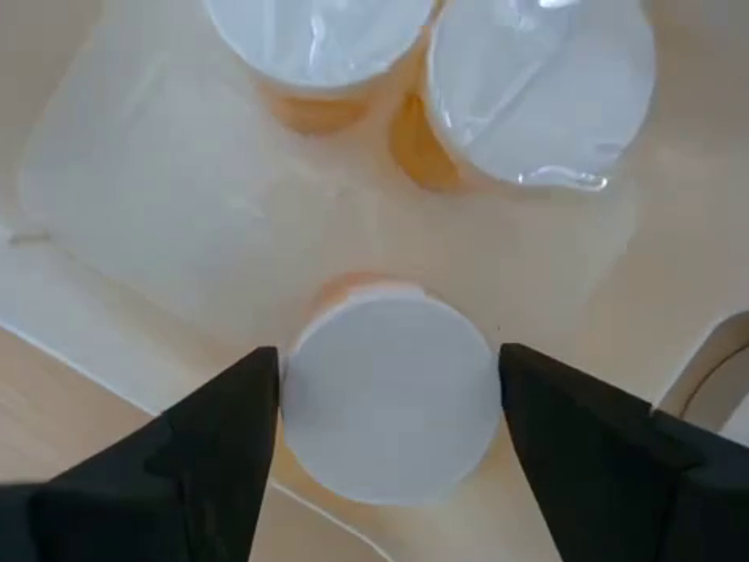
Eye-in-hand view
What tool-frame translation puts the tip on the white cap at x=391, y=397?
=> Left 0.1 centimeters; down 0.1 centimeters; back 0.6 centimeters.
